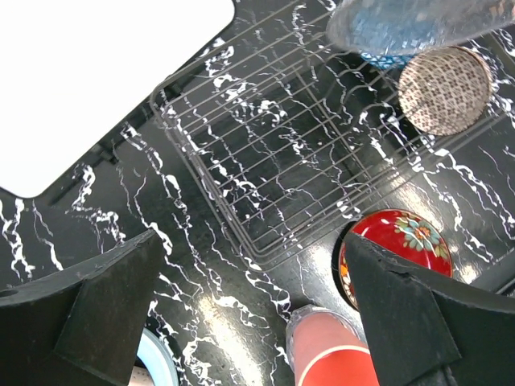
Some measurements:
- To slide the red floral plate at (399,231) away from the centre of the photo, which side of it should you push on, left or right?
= left
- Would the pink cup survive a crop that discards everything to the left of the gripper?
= yes
